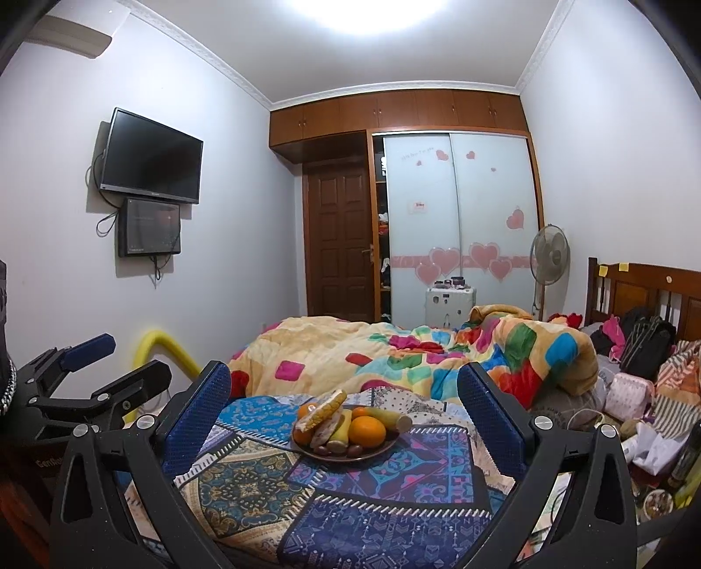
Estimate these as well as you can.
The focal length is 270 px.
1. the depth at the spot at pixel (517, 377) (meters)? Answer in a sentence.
The distance from the camera to the spot at pixel (517, 377) is 0.640 meters.
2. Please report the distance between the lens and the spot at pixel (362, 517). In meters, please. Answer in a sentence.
Measured from the camera, the spot at pixel (362, 517) is 0.252 meters away.
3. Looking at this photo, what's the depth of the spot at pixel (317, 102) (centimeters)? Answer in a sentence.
Along the camera's viewing axis, the spot at pixel (317, 102) is 223.7 centimeters out.
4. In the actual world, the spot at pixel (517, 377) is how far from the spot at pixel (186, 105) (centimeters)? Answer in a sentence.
The Euclidean distance from the spot at pixel (517, 377) to the spot at pixel (186, 105) measures 224.3 centimeters.
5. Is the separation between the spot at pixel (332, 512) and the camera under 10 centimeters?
No
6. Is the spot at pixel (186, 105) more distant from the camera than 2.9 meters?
No
